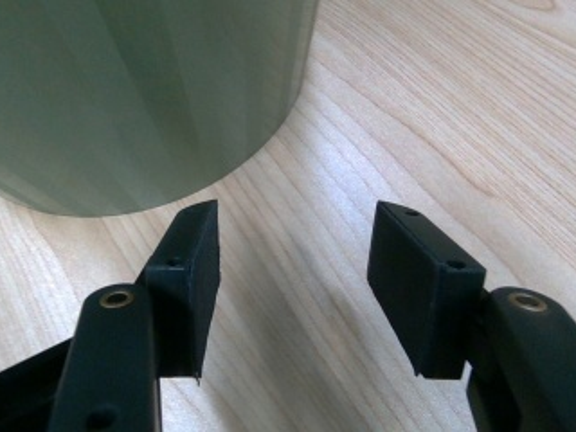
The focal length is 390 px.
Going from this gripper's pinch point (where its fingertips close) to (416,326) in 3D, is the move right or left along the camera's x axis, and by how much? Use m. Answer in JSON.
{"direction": "right", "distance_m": 0.025}

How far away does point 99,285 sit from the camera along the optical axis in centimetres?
12.8

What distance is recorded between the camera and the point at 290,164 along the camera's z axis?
0.489ft

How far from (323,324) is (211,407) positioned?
4.2 cm

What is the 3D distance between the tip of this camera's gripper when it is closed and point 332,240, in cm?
2.9

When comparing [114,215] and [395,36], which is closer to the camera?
[114,215]

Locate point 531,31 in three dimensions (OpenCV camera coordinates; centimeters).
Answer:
(10.6, -8.1, 17.9)

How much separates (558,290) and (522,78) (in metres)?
0.089

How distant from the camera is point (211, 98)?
107mm

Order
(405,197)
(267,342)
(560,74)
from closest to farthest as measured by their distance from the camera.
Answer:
(267,342) → (405,197) → (560,74)

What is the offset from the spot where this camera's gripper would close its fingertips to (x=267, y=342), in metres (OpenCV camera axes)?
(-0.006, 0.033, 0.010)

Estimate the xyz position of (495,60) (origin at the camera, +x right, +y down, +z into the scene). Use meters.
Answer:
(0.088, -0.066, 0.172)

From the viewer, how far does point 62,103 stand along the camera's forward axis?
8.3cm

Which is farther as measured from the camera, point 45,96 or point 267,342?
point 267,342

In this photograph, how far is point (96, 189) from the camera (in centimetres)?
12.0

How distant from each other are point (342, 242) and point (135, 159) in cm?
7.3

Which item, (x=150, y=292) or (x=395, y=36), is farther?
(x=395, y=36)

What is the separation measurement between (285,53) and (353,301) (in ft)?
0.266

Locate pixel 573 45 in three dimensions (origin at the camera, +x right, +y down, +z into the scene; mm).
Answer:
(121, -72, 175)

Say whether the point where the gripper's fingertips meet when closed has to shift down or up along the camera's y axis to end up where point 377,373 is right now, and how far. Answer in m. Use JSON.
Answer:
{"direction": "down", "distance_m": 0.041}

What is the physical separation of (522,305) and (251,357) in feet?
0.257

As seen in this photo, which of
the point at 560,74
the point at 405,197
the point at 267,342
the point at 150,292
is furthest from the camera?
the point at 560,74

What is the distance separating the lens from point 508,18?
18.2 centimetres

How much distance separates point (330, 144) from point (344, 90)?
28 millimetres

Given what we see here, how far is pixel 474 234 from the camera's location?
139 millimetres

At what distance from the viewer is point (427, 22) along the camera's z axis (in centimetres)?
18.1

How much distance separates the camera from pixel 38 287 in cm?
12.8
